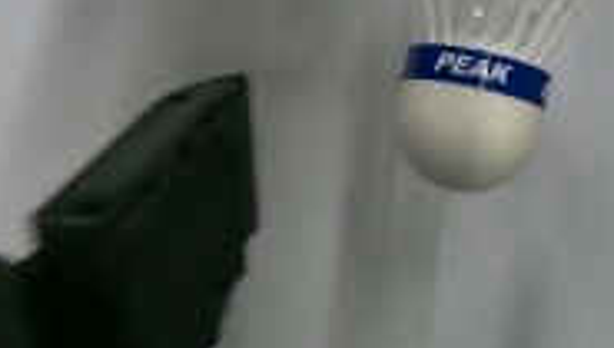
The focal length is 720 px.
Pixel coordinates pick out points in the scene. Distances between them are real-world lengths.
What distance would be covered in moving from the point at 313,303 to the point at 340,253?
0.048ft

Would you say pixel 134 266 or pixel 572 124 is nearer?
pixel 134 266

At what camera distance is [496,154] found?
12.2cm

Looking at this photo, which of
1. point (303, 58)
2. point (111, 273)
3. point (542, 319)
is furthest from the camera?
point (303, 58)

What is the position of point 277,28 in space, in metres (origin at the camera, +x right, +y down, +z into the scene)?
(-0.008, -0.045, 0.223)

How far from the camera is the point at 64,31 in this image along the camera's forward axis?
242 millimetres

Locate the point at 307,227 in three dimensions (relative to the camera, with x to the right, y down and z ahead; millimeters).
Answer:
(1, 14, 206)

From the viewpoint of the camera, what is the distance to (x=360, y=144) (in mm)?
208

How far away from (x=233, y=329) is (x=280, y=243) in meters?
0.025

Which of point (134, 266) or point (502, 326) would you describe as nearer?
point (134, 266)

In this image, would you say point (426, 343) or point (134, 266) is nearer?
point (134, 266)

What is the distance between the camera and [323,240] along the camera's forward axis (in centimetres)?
20.4

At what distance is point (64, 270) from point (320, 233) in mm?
135

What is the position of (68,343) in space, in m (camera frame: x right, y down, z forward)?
(-0.022, 0.016, 0.076)

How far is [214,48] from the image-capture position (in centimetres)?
22.7

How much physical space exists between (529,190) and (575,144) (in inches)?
0.74

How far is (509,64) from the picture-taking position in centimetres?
11.9

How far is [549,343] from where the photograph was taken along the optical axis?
0.183 metres

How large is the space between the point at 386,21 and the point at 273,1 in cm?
3.7

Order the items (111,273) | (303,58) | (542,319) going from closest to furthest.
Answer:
1. (111,273)
2. (542,319)
3. (303,58)

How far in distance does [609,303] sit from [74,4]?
0.186 m

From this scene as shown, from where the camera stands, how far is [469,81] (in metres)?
0.120

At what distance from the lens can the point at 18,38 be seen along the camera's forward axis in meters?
0.245
